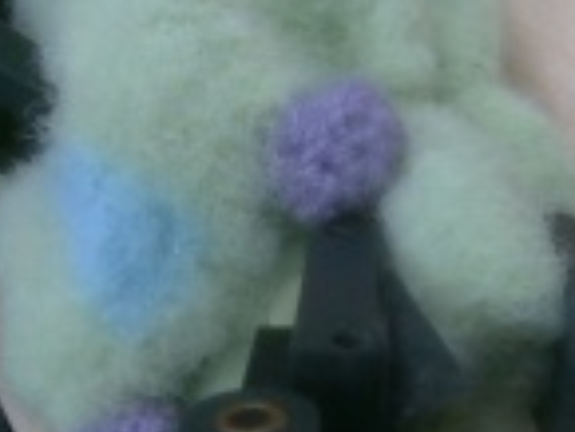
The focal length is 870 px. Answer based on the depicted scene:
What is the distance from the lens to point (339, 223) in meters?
0.093

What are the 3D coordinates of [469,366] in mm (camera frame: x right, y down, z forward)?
(18, 15, 85)

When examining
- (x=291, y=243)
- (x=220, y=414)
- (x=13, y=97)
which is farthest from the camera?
(x=13, y=97)

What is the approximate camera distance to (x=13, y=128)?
136 mm

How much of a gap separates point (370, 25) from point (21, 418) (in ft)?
0.338

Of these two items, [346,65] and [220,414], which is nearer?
[220,414]

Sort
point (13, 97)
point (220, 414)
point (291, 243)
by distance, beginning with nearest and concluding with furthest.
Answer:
1. point (220, 414)
2. point (291, 243)
3. point (13, 97)

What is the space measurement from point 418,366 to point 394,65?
1.66 inches

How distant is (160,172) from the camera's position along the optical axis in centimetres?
10.0

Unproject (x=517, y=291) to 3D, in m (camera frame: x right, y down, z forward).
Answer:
(0.023, 0.007, 0.082)

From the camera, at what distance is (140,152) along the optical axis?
4.04 inches

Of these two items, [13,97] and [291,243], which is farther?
[13,97]

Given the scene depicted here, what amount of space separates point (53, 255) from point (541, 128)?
0.064 meters

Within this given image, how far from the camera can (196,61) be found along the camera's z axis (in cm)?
9.9

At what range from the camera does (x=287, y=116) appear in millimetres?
96

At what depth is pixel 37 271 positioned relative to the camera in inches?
4.10

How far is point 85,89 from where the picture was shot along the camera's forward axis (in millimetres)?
103

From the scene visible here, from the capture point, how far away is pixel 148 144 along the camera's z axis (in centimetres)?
10.3

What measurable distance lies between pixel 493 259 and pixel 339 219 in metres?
0.018

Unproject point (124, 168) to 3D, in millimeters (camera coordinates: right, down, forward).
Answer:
(-19, -6, 104)

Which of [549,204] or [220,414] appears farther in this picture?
[549,204]
